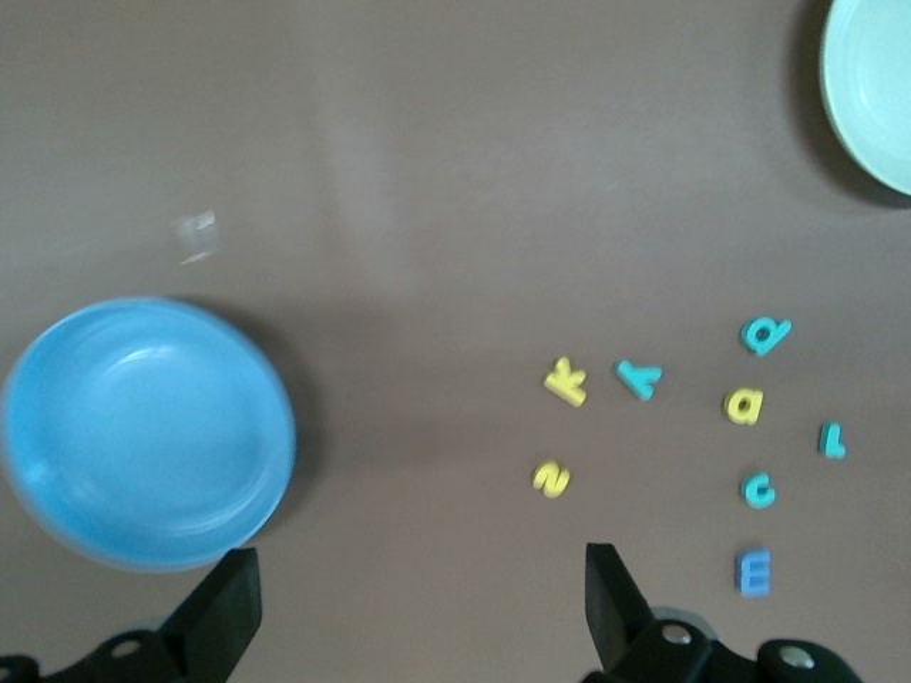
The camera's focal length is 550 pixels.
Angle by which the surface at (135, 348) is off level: 10°
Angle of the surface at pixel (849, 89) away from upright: 69°
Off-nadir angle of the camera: 10°
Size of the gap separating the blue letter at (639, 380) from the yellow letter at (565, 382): 2 cm
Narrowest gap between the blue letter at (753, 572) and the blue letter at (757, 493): 4 cm
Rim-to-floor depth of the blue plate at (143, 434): 2 cm
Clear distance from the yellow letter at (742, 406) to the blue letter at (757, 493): 4 cm
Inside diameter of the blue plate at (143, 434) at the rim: 18 cm
